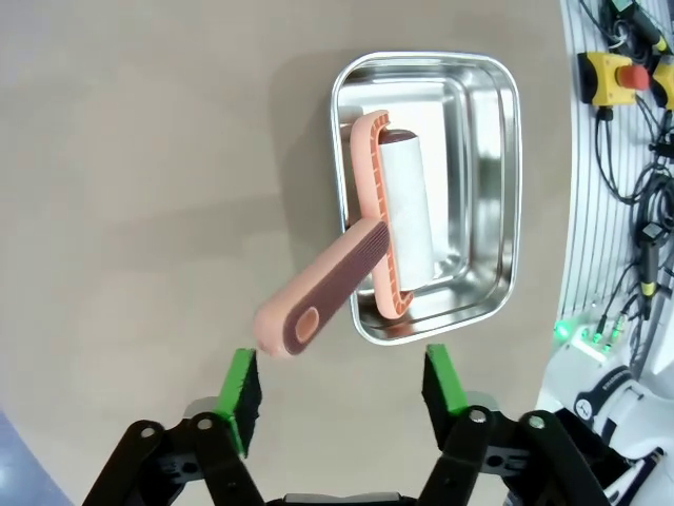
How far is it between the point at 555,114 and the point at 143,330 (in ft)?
1.293

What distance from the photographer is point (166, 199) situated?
0.790 feet

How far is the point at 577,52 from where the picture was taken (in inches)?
16.93

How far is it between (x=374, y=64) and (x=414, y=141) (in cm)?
5.2

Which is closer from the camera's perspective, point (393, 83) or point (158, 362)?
point (393, 83)

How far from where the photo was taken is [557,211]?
1.067ft

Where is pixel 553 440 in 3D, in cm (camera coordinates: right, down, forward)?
(6.0, 5.0, 8.6)

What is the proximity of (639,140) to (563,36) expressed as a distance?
0.420 m

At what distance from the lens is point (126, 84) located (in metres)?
0.207

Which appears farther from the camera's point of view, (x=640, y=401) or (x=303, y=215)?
(x=640, y=401)

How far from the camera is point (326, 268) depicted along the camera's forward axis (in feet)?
0.609

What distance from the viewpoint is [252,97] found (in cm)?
23.2

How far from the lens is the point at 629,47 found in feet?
1.401

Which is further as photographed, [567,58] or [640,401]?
[640,401]

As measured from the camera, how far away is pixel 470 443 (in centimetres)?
8.8

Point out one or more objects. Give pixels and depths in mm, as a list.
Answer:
- roller (405,211): 235 mm
- pan (495,190): 261 mm

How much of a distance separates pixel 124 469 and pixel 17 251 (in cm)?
24.4

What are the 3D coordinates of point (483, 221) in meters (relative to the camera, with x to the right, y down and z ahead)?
(0.115, -0.029, 0.284)
